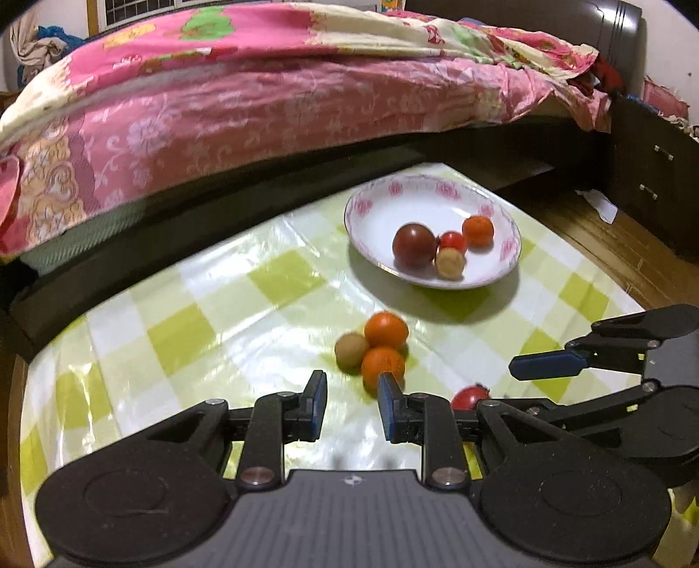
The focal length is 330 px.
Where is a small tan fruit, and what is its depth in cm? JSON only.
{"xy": [351, 351], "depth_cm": 23.4}
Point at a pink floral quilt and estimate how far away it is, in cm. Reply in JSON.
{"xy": [262, 96], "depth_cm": 27.7}
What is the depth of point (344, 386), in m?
0.235
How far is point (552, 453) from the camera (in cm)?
6.0
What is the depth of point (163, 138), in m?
0.238
